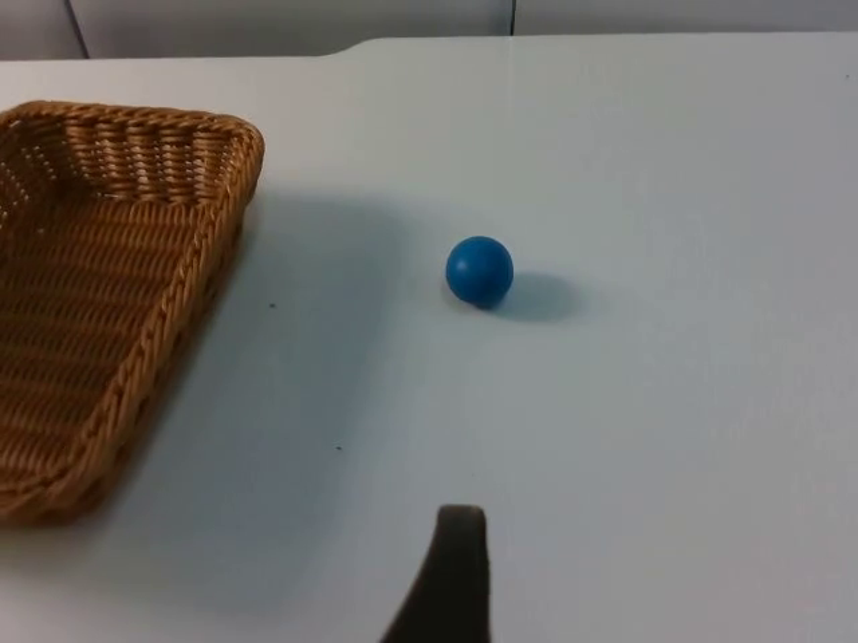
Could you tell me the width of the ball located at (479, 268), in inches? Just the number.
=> 1.6
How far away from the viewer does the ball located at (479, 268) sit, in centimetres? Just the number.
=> 49.6
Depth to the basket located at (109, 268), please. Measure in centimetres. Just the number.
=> 53.6
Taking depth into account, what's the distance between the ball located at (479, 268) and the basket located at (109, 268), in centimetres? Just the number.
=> 24.2
